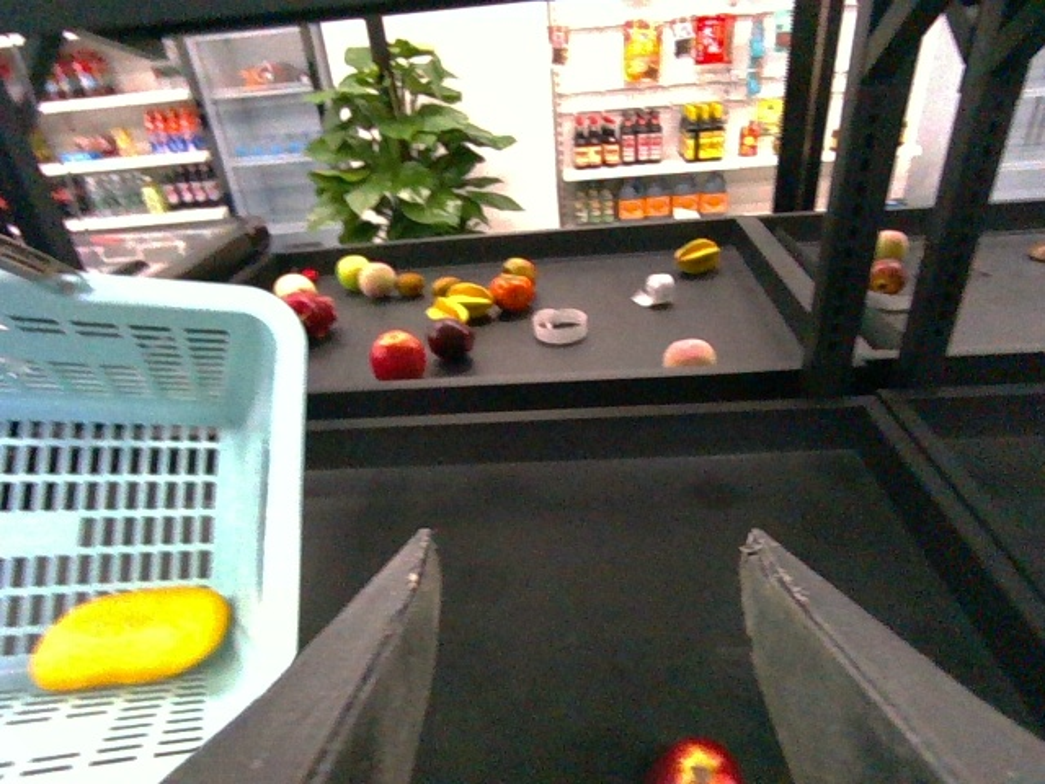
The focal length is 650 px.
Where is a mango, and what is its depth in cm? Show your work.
Location: (133, 637)
Edges: (125, 592), (135, 684)
Size in the image = √((135 − 125)² + (684 − 592)²) = 93 px
Real size ≈ 6.4 cm
Distance = focal length × real size ÷ size in the image = 650 × 6.4 ÷ 93 = 44.7 cm
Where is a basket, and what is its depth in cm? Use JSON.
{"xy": [146, 425], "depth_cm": 52.2}
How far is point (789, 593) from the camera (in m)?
0.081
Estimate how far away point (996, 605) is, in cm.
58.3
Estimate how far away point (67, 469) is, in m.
0.501
